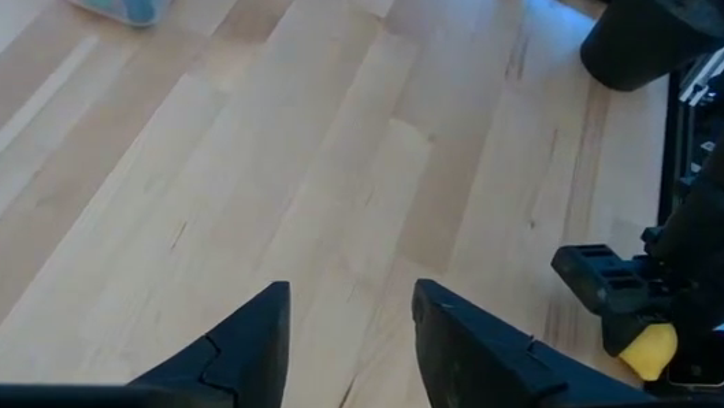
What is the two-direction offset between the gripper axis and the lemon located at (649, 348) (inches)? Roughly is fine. right: 10, down: 6
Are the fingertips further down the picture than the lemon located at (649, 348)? no
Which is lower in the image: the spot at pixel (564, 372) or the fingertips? the spot at pixel (564, 372)
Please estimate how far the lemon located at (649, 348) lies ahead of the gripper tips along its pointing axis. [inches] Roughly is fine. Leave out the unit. 8
